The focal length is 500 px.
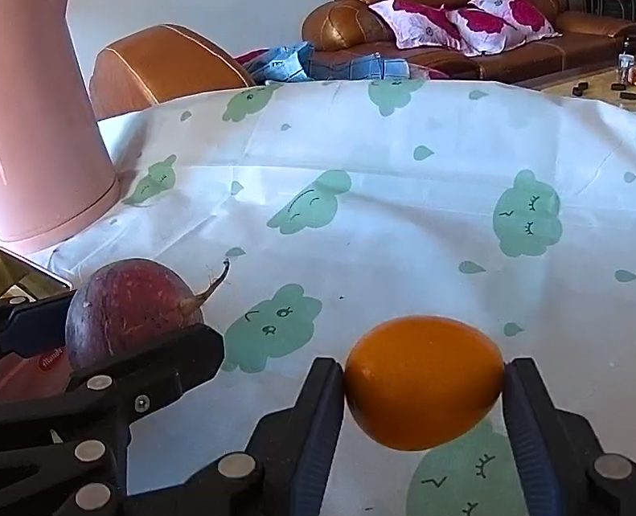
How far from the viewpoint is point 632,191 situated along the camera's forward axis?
9.91 inches

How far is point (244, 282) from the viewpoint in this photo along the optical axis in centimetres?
28.8

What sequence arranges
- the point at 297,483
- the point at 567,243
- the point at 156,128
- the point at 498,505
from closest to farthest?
1. the point at 297,483
2. the point at 498,505
3. the point at 567,243
4. the point at 156,128

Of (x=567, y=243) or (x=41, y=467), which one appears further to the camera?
(x=567, y=243)

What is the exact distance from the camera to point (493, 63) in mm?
2136

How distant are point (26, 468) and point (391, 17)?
2539 mm

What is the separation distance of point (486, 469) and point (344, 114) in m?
0.281

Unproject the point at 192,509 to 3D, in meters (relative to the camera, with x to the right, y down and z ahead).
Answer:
(-0.022, 0.040, 0.070)

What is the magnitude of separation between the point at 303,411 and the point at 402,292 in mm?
160

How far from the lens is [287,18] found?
99.37 inches

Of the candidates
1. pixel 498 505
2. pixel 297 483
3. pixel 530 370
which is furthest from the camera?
pixel 498 505

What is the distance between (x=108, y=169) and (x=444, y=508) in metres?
0.405

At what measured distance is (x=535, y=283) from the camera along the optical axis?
234 mm

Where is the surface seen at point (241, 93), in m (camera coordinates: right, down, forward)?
(-0.073, -0.147, 0.428)

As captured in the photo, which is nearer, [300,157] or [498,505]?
[498,505]

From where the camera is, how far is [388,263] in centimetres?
27.3

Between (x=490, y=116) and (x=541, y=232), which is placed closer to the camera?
(x=541, y=232)

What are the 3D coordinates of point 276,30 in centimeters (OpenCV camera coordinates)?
(-26.9, -124.2, 252.4)

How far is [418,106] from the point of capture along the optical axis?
1.113ft

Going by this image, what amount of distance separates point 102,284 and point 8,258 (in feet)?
0.660

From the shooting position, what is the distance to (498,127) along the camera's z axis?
1.005 ft

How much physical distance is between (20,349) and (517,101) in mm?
318

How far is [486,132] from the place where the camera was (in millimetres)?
310
